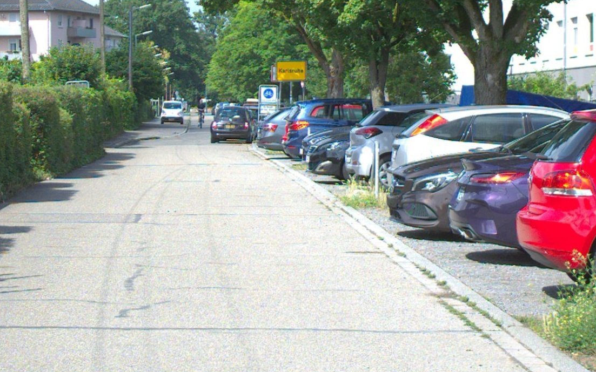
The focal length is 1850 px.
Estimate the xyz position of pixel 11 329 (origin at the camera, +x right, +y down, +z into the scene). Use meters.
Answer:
(-1.88, 0.94, 12.13)

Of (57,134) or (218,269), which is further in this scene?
(57,134)

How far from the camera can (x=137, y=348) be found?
37.2 ft

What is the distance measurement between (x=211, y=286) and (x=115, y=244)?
4293 millimetres

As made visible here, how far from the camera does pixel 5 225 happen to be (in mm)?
21466

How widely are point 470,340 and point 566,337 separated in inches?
35.1

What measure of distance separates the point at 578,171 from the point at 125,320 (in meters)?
3.54

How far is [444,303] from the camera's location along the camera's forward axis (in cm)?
1412

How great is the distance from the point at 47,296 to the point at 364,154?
698 inches

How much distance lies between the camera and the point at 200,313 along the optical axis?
1314 cm

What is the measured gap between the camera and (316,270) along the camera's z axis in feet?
54.4

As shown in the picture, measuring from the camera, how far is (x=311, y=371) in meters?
10.6

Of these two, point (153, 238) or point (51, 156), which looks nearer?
point (153, 238)

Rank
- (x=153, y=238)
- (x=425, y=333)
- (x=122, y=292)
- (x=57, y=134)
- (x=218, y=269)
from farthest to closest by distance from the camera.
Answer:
(x=57, y=134) > (x=153, y=238) > (x=218, y=269) > (x=122, y=292) > (x=425, y=333)

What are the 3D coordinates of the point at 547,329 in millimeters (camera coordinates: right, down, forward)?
(1644, 940, 12322)

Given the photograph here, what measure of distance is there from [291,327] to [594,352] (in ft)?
7.57

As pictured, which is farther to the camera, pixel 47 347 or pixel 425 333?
pixel 425 333

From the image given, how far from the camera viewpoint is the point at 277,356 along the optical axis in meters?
11.1

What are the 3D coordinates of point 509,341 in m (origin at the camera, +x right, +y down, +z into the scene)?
(1.35, 0.99, 11.96)

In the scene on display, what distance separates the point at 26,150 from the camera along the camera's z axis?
92.1ft

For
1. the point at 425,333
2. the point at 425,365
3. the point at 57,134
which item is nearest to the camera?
the point at 425,365

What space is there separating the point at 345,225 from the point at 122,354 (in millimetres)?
11509

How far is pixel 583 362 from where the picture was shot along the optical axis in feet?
35.8
